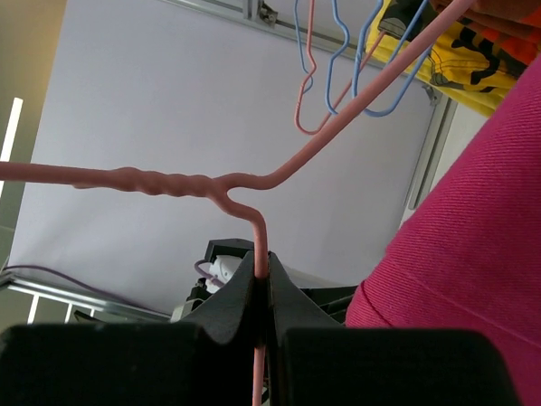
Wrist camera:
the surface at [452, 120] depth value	0.792 metres
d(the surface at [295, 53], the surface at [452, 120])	0.392 metres
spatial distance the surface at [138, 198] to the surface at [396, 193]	0.641 metres
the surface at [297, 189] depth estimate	0.880 metres
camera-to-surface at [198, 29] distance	0.822 metres
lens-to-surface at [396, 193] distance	0.902 metres
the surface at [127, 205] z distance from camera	0.849 metres
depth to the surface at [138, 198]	0.850 metres
